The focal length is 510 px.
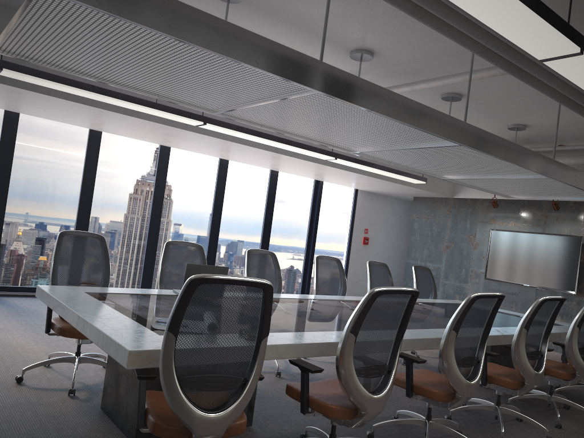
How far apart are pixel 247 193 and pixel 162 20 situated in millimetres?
7022

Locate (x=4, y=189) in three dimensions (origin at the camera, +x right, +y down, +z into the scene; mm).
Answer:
(-4009, -409, 7046)

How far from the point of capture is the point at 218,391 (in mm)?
2329

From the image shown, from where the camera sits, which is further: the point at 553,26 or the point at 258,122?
the point at 258,122

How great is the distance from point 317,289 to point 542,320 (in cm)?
259

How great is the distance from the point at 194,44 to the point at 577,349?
4.12m

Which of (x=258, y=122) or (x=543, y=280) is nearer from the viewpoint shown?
(x=258, y=122)

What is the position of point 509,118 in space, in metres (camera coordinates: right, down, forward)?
(3.00, -1.39, 6.99)

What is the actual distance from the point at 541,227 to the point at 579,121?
2.65 metres

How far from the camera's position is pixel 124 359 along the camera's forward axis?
2337 mm

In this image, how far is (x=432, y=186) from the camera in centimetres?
987

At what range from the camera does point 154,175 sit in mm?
8398

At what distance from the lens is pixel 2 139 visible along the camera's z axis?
700cm

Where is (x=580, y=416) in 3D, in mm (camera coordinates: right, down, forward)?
(2768, 1892, 4857)

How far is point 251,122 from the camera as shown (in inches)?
177

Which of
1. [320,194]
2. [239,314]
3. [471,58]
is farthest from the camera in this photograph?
[320,194]

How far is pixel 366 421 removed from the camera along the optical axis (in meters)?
2.85

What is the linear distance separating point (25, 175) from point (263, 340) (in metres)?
6.21

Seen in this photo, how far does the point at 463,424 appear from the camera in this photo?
4182mm

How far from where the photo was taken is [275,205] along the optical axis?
393 inches

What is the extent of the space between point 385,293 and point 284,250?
752 cm

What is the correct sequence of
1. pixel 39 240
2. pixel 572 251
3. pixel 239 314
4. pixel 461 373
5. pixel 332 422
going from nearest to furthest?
1. pixel 239 314
2. pixel 332 422
3. pixel 461 373
4. pixel 39 240
5. pixel 572 251

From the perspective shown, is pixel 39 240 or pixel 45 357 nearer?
pixel 45 357
